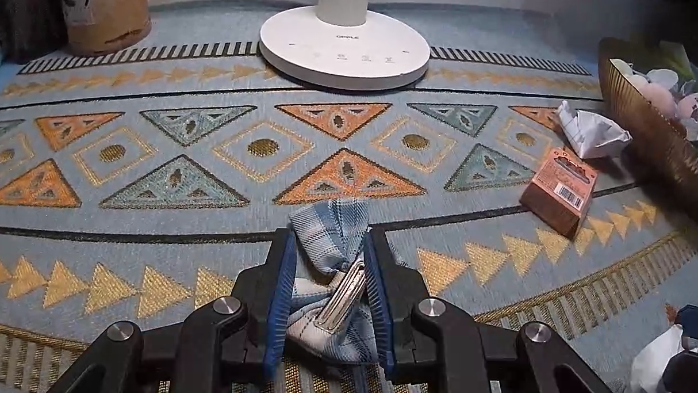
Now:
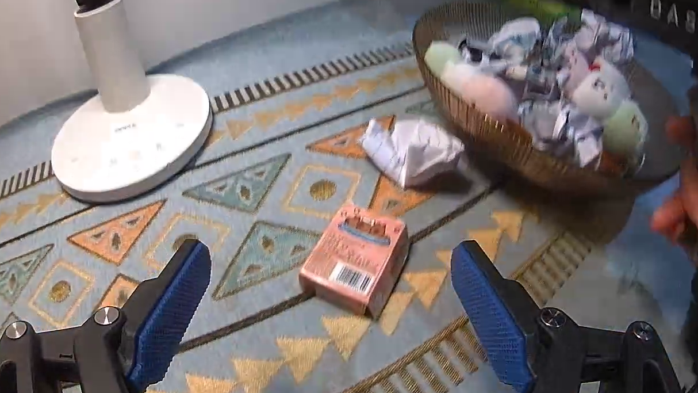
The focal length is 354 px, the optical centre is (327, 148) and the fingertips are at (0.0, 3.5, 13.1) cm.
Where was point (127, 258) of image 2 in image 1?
[353, 137]
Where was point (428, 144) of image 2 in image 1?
[611, 126]
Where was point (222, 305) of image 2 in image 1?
[454, 196]
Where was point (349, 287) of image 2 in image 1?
[568, 202]
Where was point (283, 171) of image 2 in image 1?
[493, 116]
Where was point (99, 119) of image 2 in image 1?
[316, 23]
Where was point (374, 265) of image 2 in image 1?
[582, 193]
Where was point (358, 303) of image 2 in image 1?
[571, 217]
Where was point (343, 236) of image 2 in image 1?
[559, 166]
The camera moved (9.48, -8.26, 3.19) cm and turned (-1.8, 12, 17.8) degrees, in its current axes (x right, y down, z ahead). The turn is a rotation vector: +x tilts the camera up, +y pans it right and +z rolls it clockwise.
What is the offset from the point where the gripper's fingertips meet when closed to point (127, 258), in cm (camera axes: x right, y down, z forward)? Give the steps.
In image 1: (353, 137)
Lens distortion: too large to triangulate
Estimated depth: about 19.5 cm
Right of the camera: about -12.9 cm
Down from the camera: about 7.1 cm
Offset = (right, down, depth) - fingertips = (-12.9, 7.1, 19.5) - (0.0, 3.5, 13.1) = (-12.9, 3.6, 6.4) cm
Is that point where the fingertips would close? no
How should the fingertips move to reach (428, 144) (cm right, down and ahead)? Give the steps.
In image 1: (611, 126)
Lens distortion: too large to triangulate
Estimated depth: about 21.7 cm
Right of the camera: about 6.4 cm
Down from the camera: about -0.3 cm
Offset = (right, down, depth) - fingertips = (6.4, -0.3, 21.7) - (0.0, 3.5, 13.1) = (6.4, -3.8, 8.6) cm
Is that point where the fingertips would close? no
